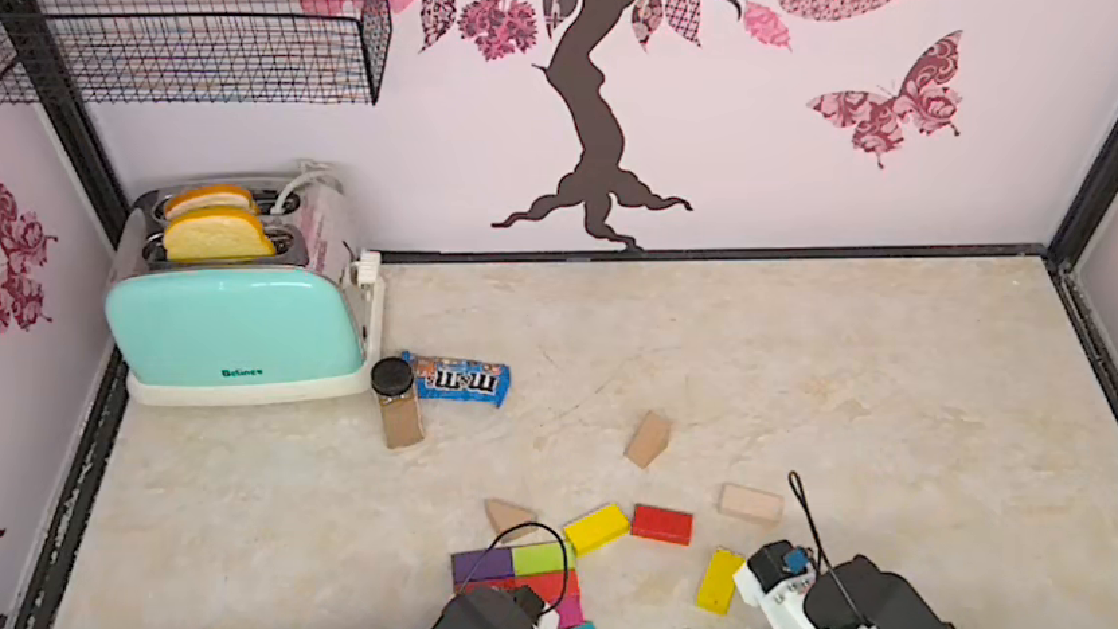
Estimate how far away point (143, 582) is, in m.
0.962
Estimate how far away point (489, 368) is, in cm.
110.1
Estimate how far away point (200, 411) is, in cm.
109.6
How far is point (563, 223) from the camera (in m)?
1.241
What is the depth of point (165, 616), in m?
0.943
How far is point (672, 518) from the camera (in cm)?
101.2
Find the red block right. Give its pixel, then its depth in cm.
(652, 524), 98.5 cm
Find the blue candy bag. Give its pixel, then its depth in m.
(445, 378), 1.100 m
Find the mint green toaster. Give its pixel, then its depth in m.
(233, 288), 0.976 m
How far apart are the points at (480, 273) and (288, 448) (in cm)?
32.7
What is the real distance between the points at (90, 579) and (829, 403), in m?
0.795
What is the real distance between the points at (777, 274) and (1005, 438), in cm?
32.7
